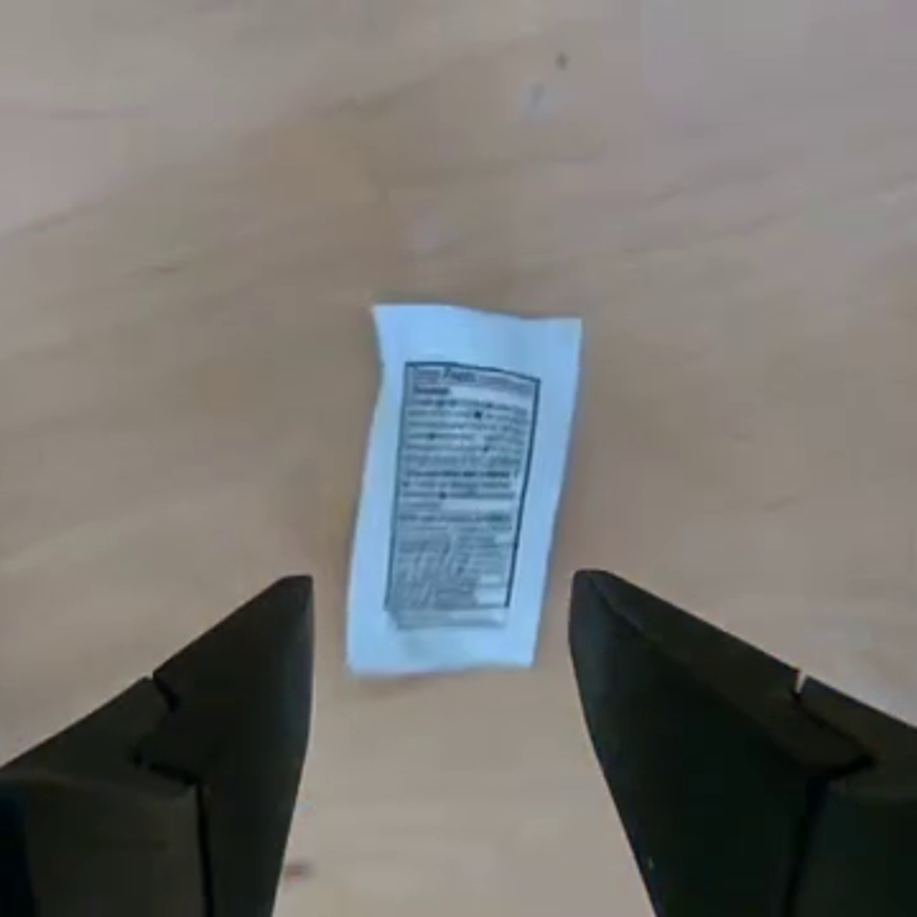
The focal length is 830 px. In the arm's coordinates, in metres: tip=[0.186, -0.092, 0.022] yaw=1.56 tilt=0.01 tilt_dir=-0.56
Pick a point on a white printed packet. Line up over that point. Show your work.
White printed packet: pixel (477, 370)
Where the gripper would land: (424, 511)
Gap right in the image ≈ 0.008 m
Gap up in the image ≈ 0.024 m
Image right, in the arm's axes = (cos(yaw), sin(yaw)) = (cos(1.56), sin(1.56)) = (0.011, 1.000)
Image up, in the arm's axes = (-sin(yaw), cos(yaw)) = (-1.000, 0.011)
Move = gap right · image right + gap up · image up = 0.008 · (0.011, 1.000) + 0.024 · (-1.000, 0.011) = (-0.024, 0.008) m
Goal = tip + move = (0.186, -0.092) + (-0.024, 0.008) = (0.162, -0.084) m
Length of the move = √((-0.024)² + 0.008²) = 0.025 m
Lined up before the move (within 0.02 m)? 0.025 ≥ 0.02, so no
